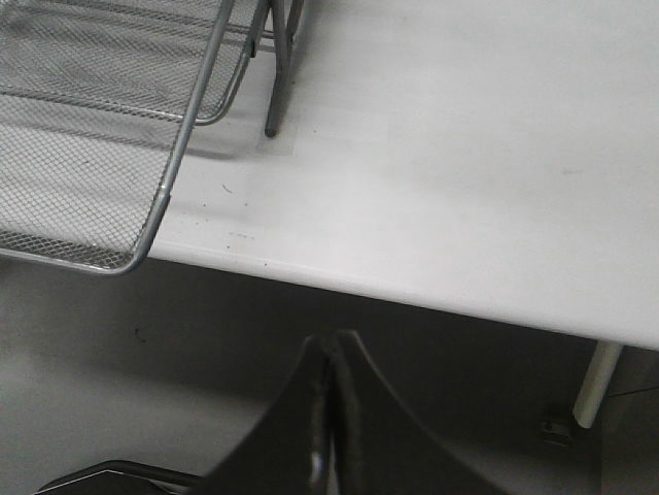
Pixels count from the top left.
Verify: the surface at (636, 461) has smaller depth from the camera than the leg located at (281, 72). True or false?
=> false
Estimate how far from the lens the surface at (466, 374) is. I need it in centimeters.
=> That's 106.8cm.
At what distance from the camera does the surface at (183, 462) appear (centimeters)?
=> Roughly 103.5cm from the viewpoint.
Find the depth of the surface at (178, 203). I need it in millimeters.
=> The camera is 401mm from the surface at (178, 203).
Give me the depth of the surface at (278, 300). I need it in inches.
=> The depth is 45.5in.
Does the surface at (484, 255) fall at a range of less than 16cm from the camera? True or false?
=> false
